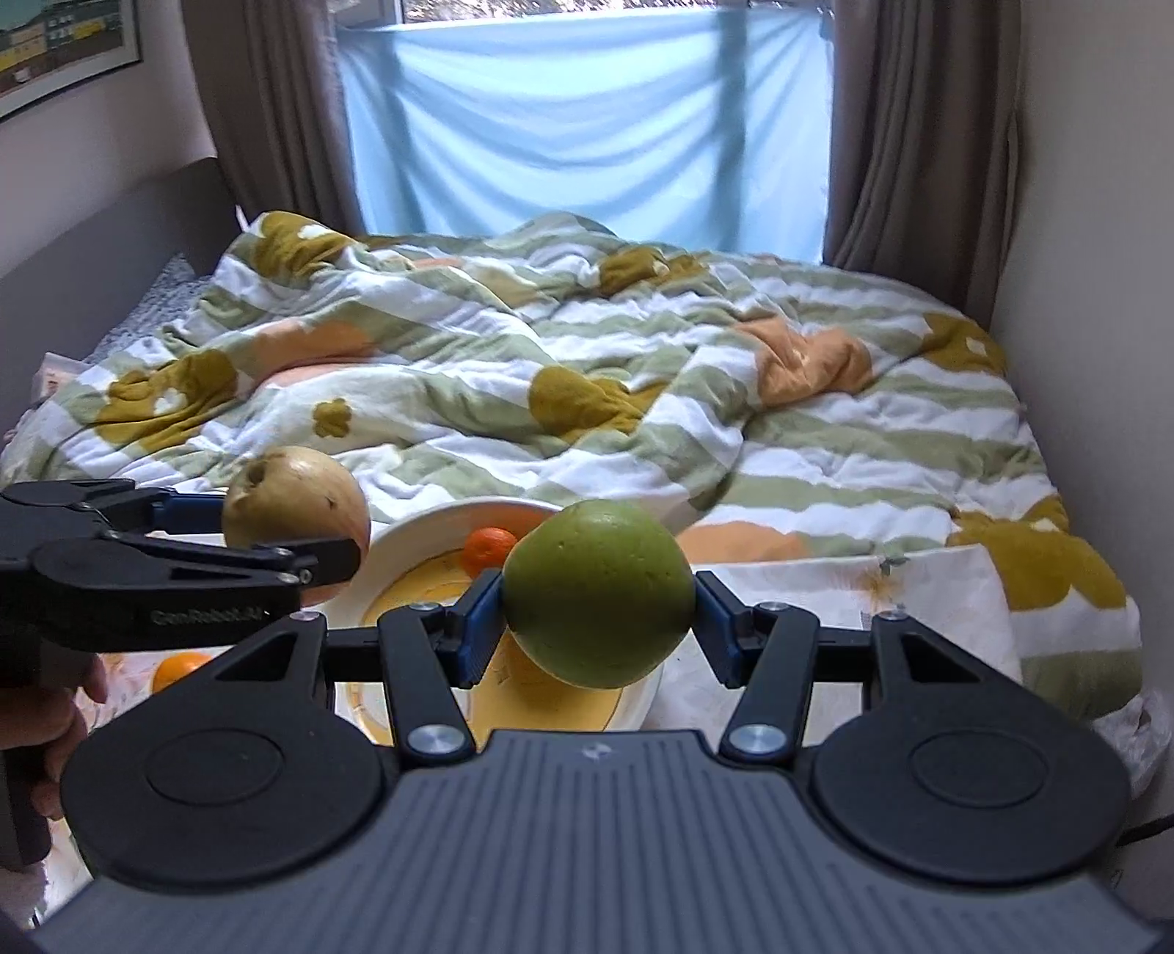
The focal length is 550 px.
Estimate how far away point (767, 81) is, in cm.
105.3
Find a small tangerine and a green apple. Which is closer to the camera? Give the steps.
Small tangerine: at (489, 549), depth ~ 30.9 cm
Green apple: at (599, 593), depth ~ 11.4 cm
Compare the depths: 11.4 < 30.9
Closer: green apple
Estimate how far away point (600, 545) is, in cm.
11.8
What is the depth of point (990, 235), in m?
0.913
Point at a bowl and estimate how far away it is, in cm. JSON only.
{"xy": [412, 547], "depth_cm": 32.9}
